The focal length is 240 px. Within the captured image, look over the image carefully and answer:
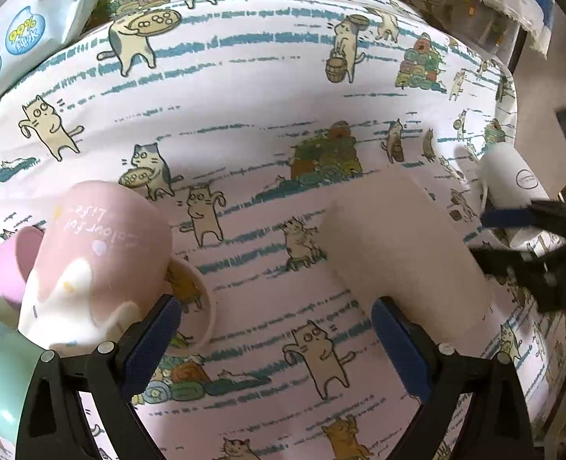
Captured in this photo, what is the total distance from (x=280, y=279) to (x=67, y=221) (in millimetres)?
135

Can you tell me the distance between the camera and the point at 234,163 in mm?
179

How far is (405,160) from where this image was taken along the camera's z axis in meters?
0.24

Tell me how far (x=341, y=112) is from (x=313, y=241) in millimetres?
107

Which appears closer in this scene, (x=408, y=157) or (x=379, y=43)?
(x=379, y=43)

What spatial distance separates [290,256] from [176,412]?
13.5 centimetres

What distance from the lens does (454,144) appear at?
0.886 feet

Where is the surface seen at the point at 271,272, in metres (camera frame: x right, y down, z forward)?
(-0.008, 0.029, 0.164)

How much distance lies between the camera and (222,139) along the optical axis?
0.15 meters

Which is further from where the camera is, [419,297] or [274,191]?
[274,191]

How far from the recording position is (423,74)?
6.67 inches

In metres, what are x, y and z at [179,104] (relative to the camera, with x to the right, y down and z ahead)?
(-0.060, -0.074, 0.117)

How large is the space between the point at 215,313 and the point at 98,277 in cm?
7.6

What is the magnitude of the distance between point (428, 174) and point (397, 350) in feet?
0.74

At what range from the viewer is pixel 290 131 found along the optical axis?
173mm

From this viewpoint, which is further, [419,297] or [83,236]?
[419,297]

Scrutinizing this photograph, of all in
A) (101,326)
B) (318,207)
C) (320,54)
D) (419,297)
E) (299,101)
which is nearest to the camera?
(101,326)

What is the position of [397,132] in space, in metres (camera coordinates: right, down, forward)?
(0.127, -0.106, 0.227)

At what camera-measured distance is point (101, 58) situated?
7.0 centimetres

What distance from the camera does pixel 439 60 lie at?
0.16m

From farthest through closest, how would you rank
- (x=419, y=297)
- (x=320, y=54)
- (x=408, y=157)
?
(x=408, y=157)
(x=320, y=54)
(x=419, y=297)

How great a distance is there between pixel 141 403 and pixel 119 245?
10.8cm

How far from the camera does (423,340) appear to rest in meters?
0.07
